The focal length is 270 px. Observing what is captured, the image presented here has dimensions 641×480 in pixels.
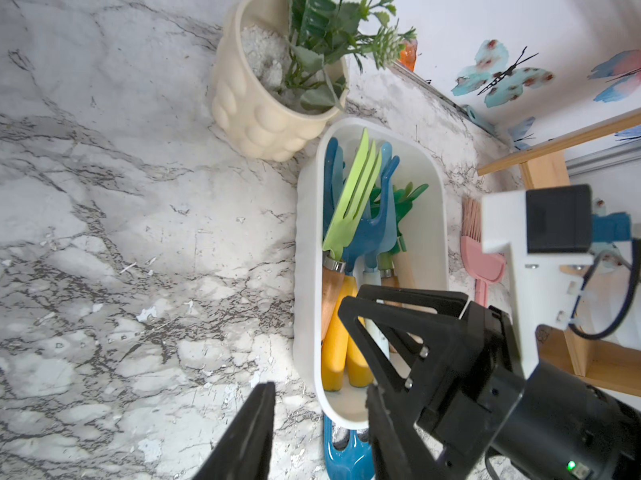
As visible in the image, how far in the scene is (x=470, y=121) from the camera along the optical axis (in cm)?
48.2

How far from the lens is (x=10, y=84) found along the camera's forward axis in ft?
0.571

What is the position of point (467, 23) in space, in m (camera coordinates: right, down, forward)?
(0.194, -0.268, 0.360)

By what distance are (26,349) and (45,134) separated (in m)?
0.130

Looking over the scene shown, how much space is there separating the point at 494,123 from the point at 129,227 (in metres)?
0.625

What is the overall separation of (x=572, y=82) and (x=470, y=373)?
1.786ft

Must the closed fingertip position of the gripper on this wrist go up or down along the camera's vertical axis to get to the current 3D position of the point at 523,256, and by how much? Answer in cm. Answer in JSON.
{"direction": "up", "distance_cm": 4.5}

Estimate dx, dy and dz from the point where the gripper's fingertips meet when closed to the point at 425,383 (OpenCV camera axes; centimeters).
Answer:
(5.4, 1.7, 4.3)

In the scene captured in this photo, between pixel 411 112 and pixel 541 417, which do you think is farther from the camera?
pixel 411 112

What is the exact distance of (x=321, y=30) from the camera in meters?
0.191

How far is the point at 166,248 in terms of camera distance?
8.26 inches

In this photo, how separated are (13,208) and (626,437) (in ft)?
1.132

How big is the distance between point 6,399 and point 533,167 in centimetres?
61.7

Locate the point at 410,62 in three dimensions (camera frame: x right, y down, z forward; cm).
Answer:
(13.8, -25.4, 41.7)

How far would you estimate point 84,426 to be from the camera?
17.4cm

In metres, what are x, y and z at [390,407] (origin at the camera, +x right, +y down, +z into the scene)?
(0.021, 0.047, 0.079)

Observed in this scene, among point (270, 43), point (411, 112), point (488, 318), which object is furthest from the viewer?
point (411, 112)

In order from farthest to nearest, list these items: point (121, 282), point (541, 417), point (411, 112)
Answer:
point (411, 112), point (121, 282), point (541, 417)

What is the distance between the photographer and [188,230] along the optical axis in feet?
0.718

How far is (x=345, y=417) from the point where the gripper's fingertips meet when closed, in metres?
0.138

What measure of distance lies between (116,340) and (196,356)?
55 mm

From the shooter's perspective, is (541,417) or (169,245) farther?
(169,245)

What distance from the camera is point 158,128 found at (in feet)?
0.707

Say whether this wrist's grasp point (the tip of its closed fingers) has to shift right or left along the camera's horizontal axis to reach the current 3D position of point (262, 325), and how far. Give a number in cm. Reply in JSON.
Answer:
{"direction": "left", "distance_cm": 5.3}

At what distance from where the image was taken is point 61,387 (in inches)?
6.72

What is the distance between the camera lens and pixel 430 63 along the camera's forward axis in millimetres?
418

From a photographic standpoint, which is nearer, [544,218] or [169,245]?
[544,218]
